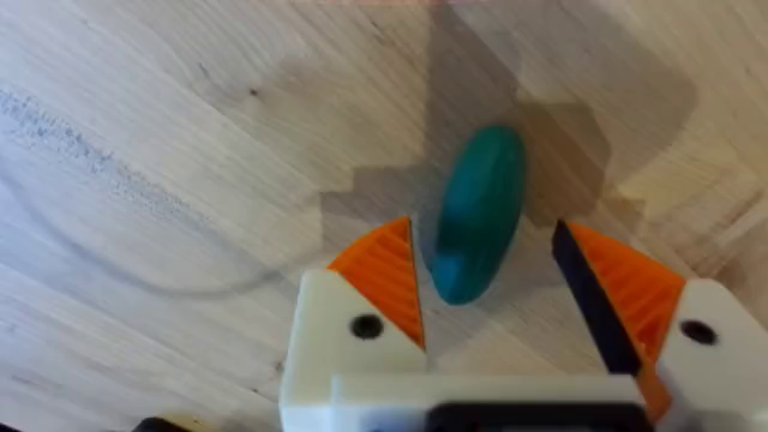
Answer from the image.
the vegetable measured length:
0.082 m
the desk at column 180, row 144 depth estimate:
0.187 m
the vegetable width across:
0.031 m
